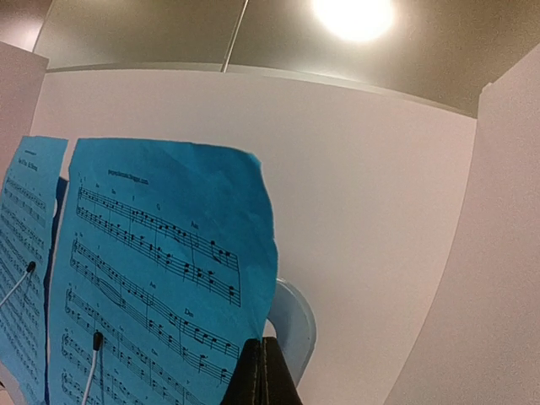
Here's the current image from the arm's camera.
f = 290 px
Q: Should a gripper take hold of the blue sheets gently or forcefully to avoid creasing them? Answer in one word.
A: Gently
Q: In the direction the fingers point, how far is the music stand located at (297, 324) ahead of the jaws? Roughly is fine.
A: 25 millimeters
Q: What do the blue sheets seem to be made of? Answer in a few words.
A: Thin coloured paper
Q: how much do we shift the wrist sideways to center the fingers on the music stand located at (297, 324)
Roughly is fine.
A: 16 millimeters to the right
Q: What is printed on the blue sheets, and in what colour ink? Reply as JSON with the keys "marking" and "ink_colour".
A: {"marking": "musical notation", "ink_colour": "black"}
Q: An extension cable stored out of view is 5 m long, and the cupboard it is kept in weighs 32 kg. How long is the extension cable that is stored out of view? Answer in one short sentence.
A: The extension cable is 5 m long.
